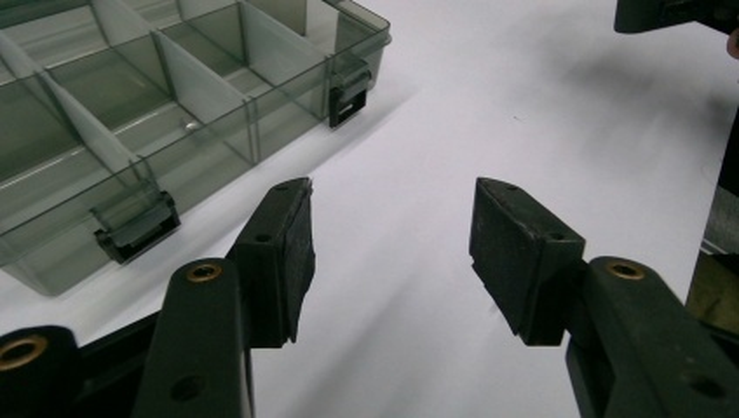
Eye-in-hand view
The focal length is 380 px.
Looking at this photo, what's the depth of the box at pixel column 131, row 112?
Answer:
around 7.3in
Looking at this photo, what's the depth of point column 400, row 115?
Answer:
around 8.9in
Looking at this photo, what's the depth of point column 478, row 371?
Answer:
around 5.7in
